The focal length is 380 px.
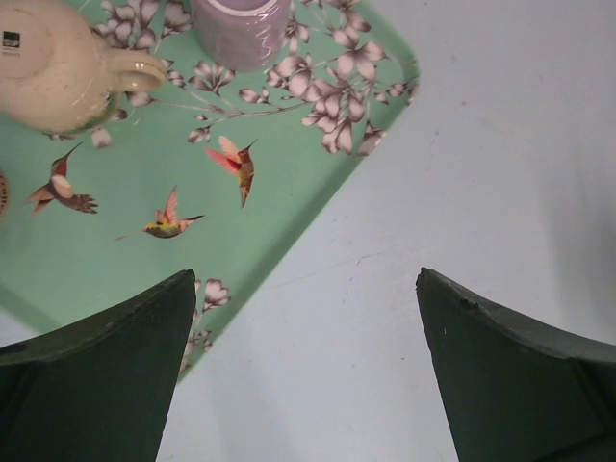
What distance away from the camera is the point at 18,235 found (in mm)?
346

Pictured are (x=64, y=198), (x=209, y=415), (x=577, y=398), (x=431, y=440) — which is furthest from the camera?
(x=431, y=440)

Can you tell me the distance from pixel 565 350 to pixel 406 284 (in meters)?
0.35

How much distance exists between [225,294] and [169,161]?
0.14 m

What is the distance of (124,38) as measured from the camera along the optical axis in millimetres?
353

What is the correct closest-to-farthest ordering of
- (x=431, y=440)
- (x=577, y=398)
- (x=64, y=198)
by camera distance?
1. (x=577, y=398)
2. (x=64, y=198)
3. (x=431, y=440)

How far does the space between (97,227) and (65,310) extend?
85 mm

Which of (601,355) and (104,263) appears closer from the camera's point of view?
(601,355)

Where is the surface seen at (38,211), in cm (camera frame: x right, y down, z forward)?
(-25.5, -2.1, 34.8)

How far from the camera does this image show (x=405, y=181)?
0.41 m

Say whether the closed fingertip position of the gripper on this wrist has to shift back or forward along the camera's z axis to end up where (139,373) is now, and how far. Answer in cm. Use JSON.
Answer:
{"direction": "back", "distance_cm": 4.9}

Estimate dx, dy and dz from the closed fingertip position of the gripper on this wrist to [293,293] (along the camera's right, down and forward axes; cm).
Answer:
(-1.7, 4.4, 24.6)

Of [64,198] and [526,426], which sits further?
[64,198]

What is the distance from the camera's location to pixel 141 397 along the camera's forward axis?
10.1cm

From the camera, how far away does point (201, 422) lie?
0.39m

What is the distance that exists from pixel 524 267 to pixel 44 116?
49.4cm

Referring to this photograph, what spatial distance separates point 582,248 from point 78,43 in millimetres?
550

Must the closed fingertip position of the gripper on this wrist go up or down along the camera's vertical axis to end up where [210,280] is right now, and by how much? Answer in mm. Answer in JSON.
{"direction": "down", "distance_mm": 29}

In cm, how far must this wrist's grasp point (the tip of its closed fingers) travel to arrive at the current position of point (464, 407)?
7.0

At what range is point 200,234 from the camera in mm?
373

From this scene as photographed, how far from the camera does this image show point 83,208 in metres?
0.35

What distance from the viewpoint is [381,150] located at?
40.3cm

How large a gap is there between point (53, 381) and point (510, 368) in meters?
0.09

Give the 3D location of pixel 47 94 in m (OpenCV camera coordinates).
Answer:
(-0.192, -0.101, 0.271)

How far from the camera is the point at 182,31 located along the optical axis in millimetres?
361

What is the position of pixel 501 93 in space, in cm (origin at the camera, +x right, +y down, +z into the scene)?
(21.6, -15.9, 42.3)
